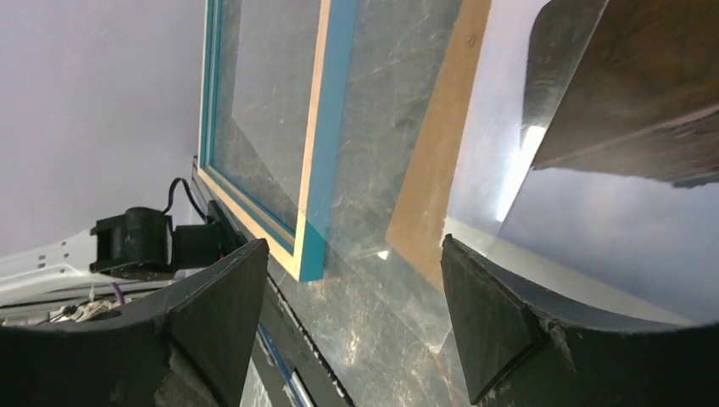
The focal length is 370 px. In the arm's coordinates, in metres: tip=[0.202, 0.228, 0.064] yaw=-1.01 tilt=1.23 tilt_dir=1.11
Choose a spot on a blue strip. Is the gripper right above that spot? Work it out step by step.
Blue strip: pixel (342, 27)
Spot straight below the gripper: (448, 241)
Offset right in the picture ≈ -0.083 m
Offset up in the picture ≈ 0.142 m
Picture right, in the arm's axes = (cos(yaw), sin(yaw)) = (cos(-1.01), sin(-1.01)) = (0.532, -0.847)
Picture up, in the arm's axes = (-sin(yaw), cos(yaw)) = (0.847, 0.532)
Move = offset right · picture right + offset up · picture up = -0.083 · (0.532, -0.847) + 0.142 · (0.847, 0.532) = (0.076, 0.146) m
Goal = tip + move = (0.202, 0.228) + (0.076, 0.146) = (0.278, 0.374) m
Distance to move = √(0.076² + 0.146²) = 0.165 m
Lined up (within 0.02 m)? 0.165 ≥ 0.02, so no
